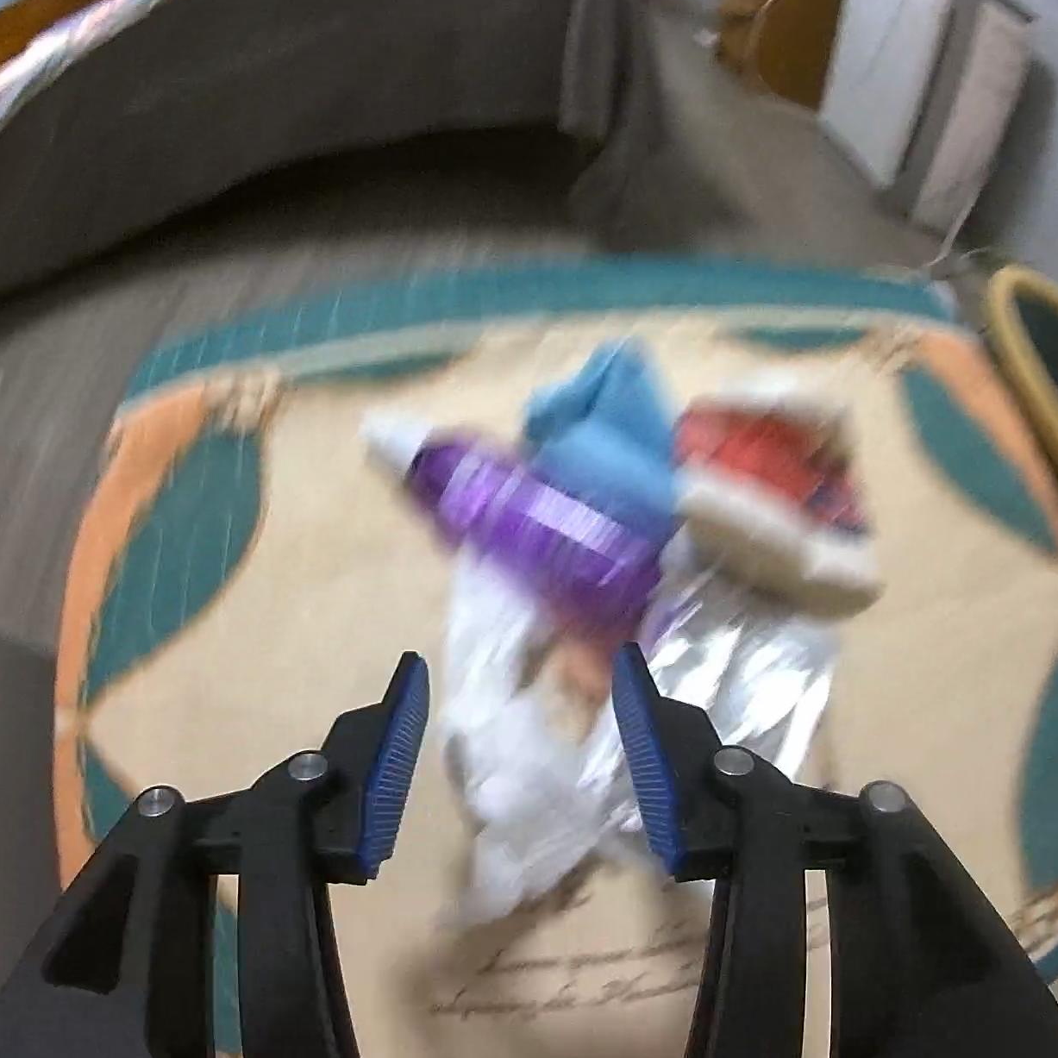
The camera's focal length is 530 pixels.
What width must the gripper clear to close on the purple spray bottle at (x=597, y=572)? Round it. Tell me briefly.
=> Approximately 3 centimeters.
